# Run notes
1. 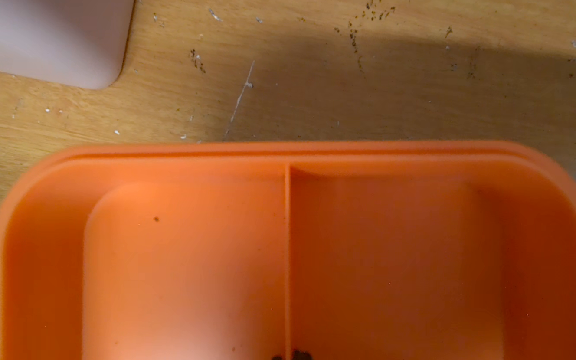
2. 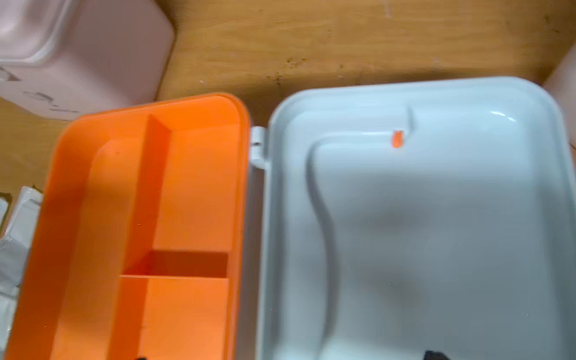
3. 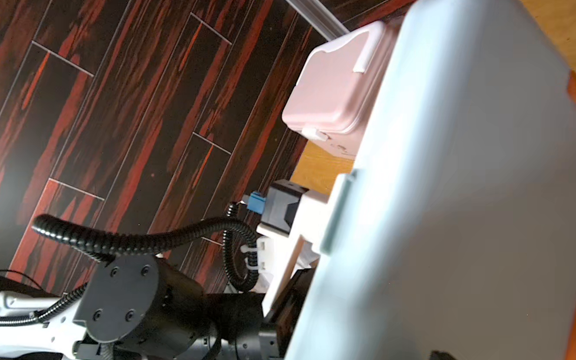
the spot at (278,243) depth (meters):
0.219
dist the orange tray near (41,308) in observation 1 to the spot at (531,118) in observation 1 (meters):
0.304
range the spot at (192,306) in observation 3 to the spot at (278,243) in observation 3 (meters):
0.074
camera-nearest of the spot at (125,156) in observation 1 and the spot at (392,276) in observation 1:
spot at (125,156) in observation 1
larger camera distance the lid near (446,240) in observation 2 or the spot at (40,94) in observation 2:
spot at (40,94) in observation 2
